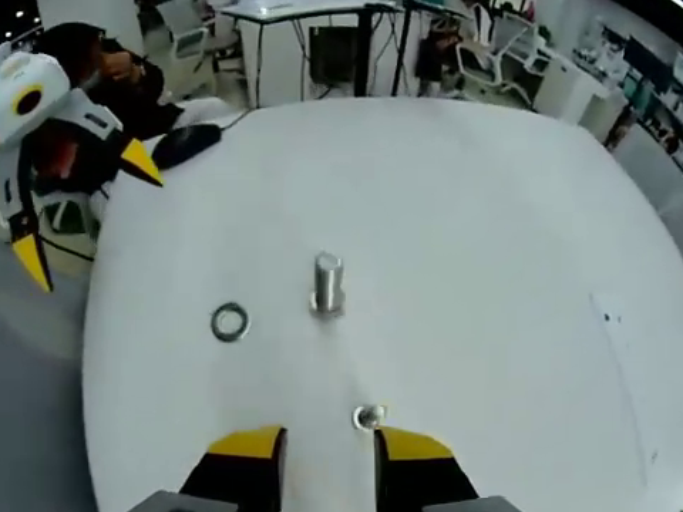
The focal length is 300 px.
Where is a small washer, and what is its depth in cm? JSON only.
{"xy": [231, 310], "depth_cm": 25.2}
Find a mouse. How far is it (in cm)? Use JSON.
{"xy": [184, 142], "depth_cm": 33.7}
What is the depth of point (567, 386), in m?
0.210
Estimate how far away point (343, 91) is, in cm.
176.1
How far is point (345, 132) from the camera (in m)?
0.374
